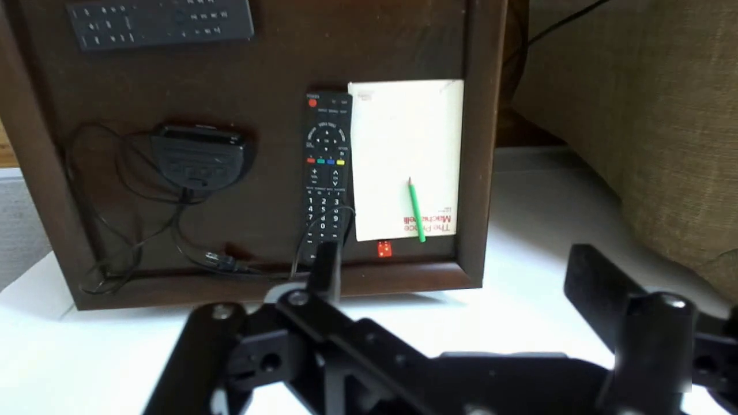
The length of the book is about 19 centimetres.
The book is approximately 12 centimetres in width.
Measured from the camera, the closer of the die and the black box is the black box.
From the look of it, the pencil is 51 centimetres from the camera.
Between the black box @ (199, 158) and the pencil @ (416, 213), the distance is 25 centimetres.
